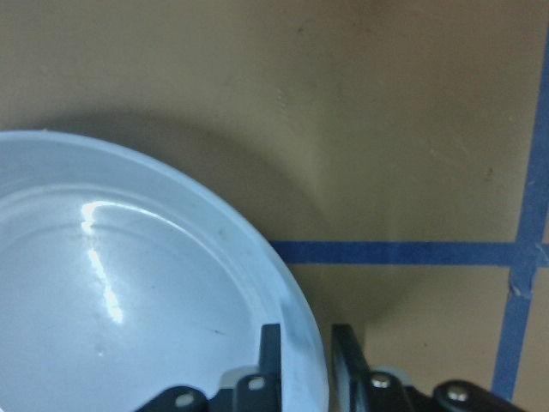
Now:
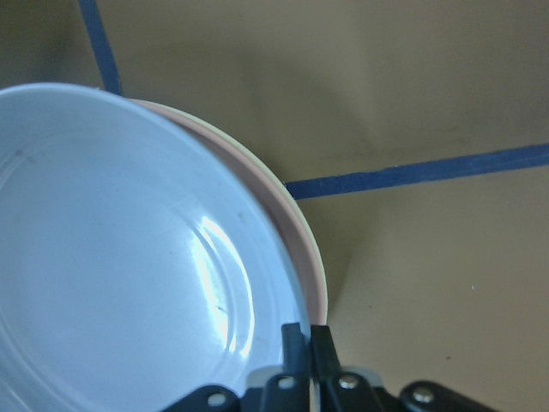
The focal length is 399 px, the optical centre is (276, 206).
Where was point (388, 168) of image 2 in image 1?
out of view
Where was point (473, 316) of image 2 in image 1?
out of view
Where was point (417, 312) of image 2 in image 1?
out of view
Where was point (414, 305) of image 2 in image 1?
out of view
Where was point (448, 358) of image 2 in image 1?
out of view
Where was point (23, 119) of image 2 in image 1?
out of view
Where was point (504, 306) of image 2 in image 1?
out of view
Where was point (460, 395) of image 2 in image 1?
on the gripper
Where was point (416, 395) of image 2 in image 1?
on the gripper
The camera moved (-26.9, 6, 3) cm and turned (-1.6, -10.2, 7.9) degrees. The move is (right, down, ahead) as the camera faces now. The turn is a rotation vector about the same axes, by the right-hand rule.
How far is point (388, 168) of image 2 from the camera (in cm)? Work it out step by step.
Match in image 1: out of view, so can't triangulate
Depth by eye ~ 19.4 cm
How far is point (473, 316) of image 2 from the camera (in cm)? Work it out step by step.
Match in image 1: out of view, so can't triangulate
Depth by eye ~ 21.1 cm
